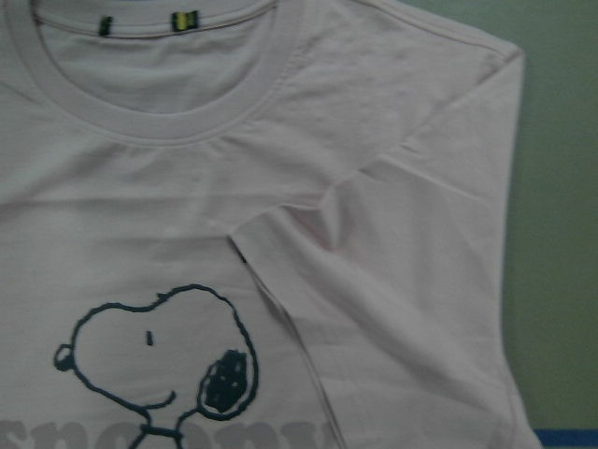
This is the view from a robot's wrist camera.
- How far is the surface at (220, 50) to the surface at (141, 43)?
Options: 0.088 m | 0.273 m | 0.050 m | 0.155 m
- 0.050 m
- Compute the depth of the surface at (143, 412) in camera coordinates.
Options: 0.251 m | 0.443 m | 0.142 m | 0.081 m
- 0.251 m
- How far from the camera would you say the surface at (61, 295) is?
Options: 0.389 m | 0.259 m
- 0.259 m
- How far from the camera would you say the surface at (220, 50) is?
Options: 0.265 m | 0.122 m
- 0.265 m
- Is it more than 0.38 m from the camera to the surface at (312, 55)?
Options: Yes | No
- No
